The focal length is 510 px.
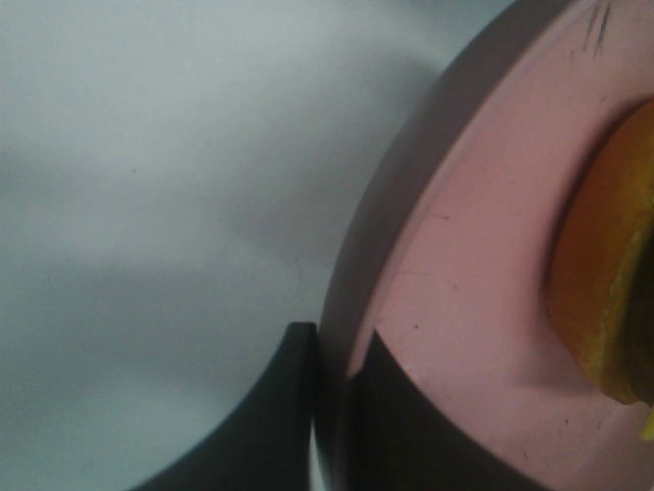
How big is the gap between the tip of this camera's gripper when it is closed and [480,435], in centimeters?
4.7

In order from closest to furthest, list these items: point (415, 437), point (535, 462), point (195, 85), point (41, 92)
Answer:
point (415, 437)
point (535, 462)
point (41, 92)
point (195, 85)

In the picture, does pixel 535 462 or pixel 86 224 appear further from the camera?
pixel 86 224

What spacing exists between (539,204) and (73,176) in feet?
0.491

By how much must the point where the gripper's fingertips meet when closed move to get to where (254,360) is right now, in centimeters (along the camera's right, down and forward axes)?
(-3.6, 3.5, 13.1)

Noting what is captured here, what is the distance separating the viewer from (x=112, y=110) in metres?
0.179

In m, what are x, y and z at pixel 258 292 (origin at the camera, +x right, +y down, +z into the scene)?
(-0.033, 0.031, 0.239)

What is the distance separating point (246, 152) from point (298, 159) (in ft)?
0.086

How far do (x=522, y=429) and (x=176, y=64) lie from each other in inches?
6.41

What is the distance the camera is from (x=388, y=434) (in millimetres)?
73

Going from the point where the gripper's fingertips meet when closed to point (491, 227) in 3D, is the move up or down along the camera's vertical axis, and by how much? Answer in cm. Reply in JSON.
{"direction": "up", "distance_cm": 3.1}

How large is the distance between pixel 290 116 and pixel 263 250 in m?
0.061

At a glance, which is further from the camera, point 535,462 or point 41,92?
point 41,92

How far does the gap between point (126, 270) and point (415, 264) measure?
133 mm

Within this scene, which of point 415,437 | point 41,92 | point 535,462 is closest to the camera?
point 415,437

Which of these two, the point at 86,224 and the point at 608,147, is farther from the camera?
the point at 86,224

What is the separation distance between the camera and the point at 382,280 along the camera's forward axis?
0.081 m

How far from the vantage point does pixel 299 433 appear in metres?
0.076

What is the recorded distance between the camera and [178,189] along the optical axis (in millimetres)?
201

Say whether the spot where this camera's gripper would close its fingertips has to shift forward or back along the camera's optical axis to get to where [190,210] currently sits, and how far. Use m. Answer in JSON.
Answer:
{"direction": "forward", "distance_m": 0.086}

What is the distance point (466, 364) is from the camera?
0.409 feet

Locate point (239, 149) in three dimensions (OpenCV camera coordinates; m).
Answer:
(-0.036, -0.031, 0.211)

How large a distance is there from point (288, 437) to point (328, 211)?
0.591ft

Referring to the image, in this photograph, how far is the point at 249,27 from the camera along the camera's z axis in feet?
0.647

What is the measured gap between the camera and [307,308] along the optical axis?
260 millimetres

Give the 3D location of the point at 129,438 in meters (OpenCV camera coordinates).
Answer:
(-0.086, 0.092, 0.224)

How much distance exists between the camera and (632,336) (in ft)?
0.422
